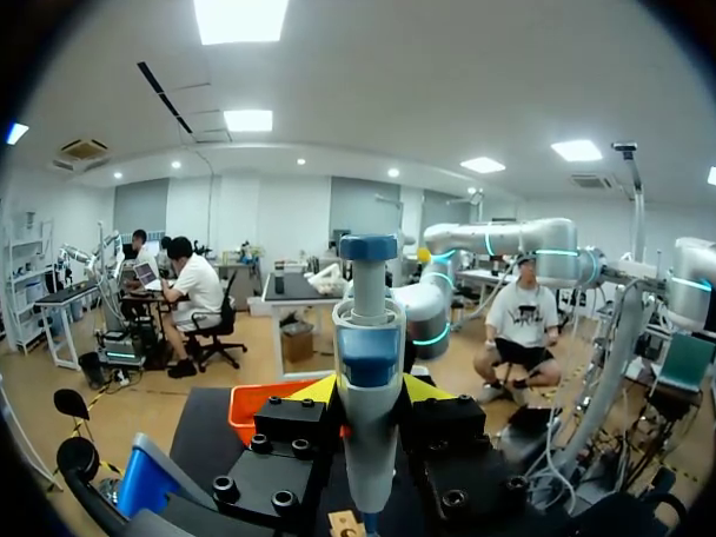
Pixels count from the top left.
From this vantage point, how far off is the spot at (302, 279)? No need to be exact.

94in

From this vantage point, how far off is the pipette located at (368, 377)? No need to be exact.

3in

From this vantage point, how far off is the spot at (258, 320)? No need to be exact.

131in

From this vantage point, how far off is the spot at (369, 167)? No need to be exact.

180in

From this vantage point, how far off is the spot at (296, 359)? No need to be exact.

90in

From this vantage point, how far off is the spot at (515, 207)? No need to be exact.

227in

